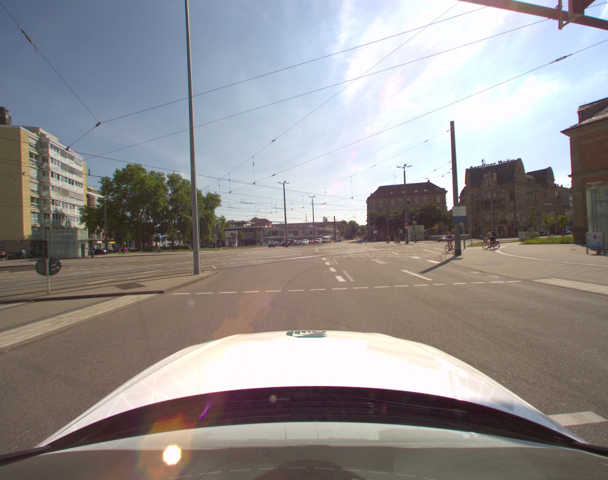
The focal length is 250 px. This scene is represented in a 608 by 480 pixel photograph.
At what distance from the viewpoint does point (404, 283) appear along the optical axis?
8.62m

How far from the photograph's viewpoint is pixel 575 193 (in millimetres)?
23470

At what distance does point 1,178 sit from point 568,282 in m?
69.9

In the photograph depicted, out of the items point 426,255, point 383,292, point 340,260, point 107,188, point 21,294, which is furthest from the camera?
point 107,188

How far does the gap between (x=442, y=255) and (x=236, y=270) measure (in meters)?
16.3

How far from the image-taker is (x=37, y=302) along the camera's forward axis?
690 centimetres

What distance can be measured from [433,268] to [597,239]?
1069 cm

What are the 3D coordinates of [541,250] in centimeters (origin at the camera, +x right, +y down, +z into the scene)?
(1704, 76, 1773)

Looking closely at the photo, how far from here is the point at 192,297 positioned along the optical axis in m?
6.88

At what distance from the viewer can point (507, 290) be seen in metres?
7.12

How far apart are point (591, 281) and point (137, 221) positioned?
6471 cm

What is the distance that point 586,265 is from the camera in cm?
1058

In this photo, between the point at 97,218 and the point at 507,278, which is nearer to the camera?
the point at 507,278

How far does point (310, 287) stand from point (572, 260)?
44.7ft

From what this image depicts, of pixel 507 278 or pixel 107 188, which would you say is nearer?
pixel 507 278

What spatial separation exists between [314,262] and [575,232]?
26194 millimetres

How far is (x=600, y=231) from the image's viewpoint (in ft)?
46.5

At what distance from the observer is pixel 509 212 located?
78.7 meters

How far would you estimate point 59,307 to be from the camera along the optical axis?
616 cm

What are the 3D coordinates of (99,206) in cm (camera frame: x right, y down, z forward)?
(-4480, -730, 5353)

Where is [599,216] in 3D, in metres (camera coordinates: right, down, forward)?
(19.77, -1.55, 16.53)

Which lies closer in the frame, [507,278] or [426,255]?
[507,278]

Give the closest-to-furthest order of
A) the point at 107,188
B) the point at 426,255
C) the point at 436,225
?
1. the point at 426,255
2. the point at 107,188
3. the point at 436,225
